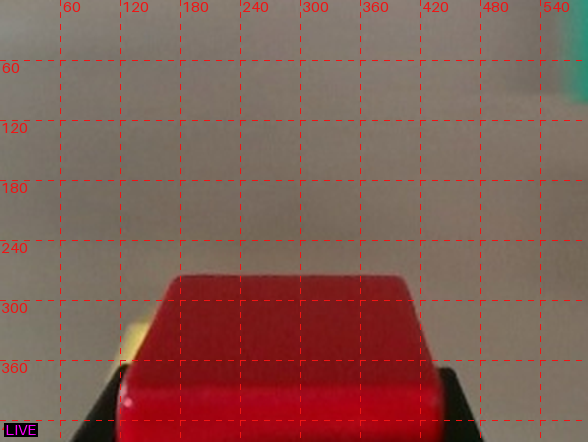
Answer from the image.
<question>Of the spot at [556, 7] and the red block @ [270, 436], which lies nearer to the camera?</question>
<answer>It looks like the red block @ [270, 436] is nearer.</answer>
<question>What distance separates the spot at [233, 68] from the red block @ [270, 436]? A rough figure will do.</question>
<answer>~29 cm</answer>
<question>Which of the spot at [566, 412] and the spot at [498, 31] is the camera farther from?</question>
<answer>The spot at [566, 412] is more distant.</answer>
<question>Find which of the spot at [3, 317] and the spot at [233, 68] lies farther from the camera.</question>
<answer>The spot at [3, 317], it's more distant.</answer>
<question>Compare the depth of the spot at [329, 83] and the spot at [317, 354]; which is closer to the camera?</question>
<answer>Should be the spot at [317, 354].</answer>
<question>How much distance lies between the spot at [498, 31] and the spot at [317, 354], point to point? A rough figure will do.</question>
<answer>That's roughly 22 cm.</answer>
